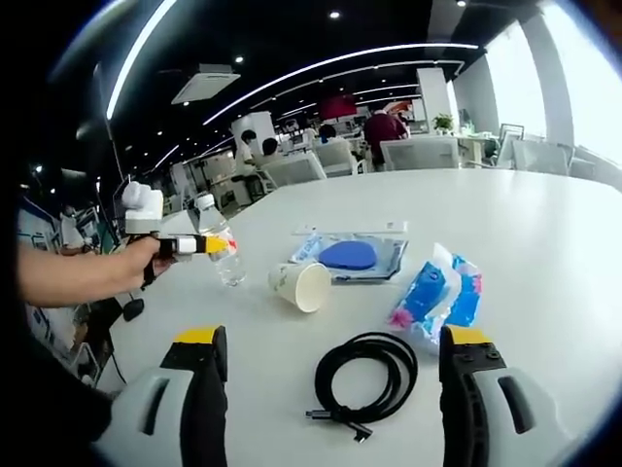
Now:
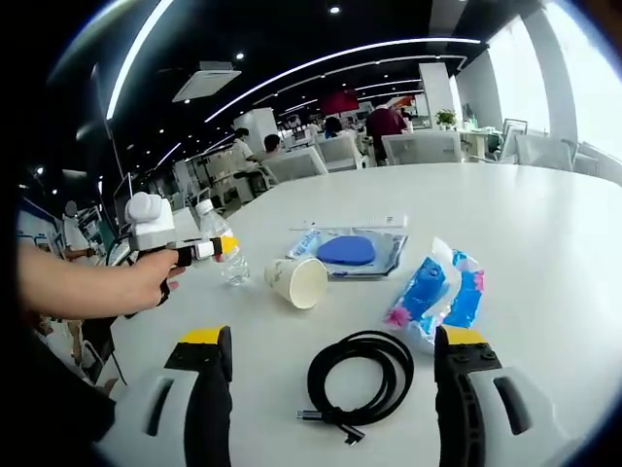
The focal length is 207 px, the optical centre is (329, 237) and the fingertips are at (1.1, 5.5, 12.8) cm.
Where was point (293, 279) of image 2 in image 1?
[299, 283]
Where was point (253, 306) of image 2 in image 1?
[257, 310]
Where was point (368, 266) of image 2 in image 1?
[370, 270]
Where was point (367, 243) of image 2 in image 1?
[369, 248]
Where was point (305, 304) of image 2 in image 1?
[310, 307]
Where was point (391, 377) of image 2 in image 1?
[395, 376]
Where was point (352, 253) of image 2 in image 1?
[354, 258]
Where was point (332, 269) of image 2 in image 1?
[335, 273]
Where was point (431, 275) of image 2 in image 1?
[431, 279]
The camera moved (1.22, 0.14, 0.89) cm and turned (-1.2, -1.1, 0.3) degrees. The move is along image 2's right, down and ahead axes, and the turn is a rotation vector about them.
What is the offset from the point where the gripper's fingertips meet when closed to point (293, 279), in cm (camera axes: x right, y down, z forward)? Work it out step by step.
In image 1: (299, 283)
Lens distortion: small
Without the rotation = (299, 283) rotated by (1.2, 1.1, -0.3) degrees = (303, 279)
Disparity in x = 303 - 293 = 10 px
Pixels from centre = 303 - 329 = -26 px
Depth = (focal length * move right - pixels from centre * move ahead) / disparity = (207 * 1.22 - (-26) * 0.89) / 10 = (252.54 - (-23.14)) / 10 = 275.68 / 10 = 27.6 cm
Right of the camera = (x - centre x) * depth / focal length = (293 - 329) * 27.6 / 207 = -4.8 cm
Down from the camera = (y - centre y) * depth / focal length = (279 - 237) * 27.6 / 207 = 5.6 cm
From the fingertips = (right, down, depth) - fingertips = (-4.8, 5.6, 27.6) - (1.1, 5.5, 12.8) = (-5.9, 0.1, 14.8) cm
Between the fingers? no
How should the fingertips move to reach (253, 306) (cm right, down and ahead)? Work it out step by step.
In image 1: (257, 310)
Lens distortion: small
Without the rotation = (257, 310) rotated by (1.2, 1.1, -0.3) degrees = (262, 305)
Disparity in x = 262 - 253 = 9 px, too small to triangulate
Depth by eye ~ 32.6 cm
Right of the camera ~ -13.2 cm
Down from the camera ~ 12.0 cm
From the fingertips = (right, down, depth) - fingertips = (-13.2, 12.0, 32.6) - (1.1, 5.5, 12.8) = (-14.3, 6.5, 19.8) cm
Between the fingers? no
